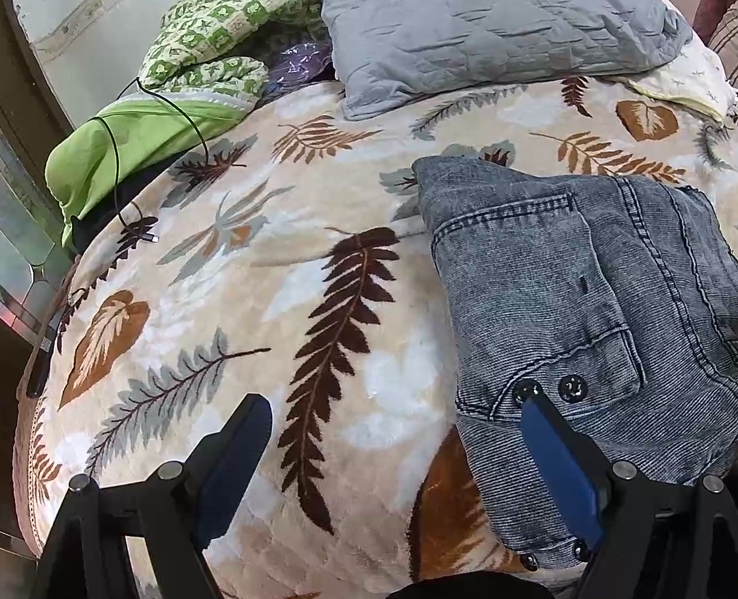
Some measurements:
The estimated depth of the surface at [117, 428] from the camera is nine inches.
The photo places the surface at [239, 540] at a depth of seven inches.
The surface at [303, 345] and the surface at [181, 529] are seven inches apart.
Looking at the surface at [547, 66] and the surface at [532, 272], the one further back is the surface at [547, 66].
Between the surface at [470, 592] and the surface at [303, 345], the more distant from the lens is the surface at [303, 345].
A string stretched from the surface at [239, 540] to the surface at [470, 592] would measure six inches.
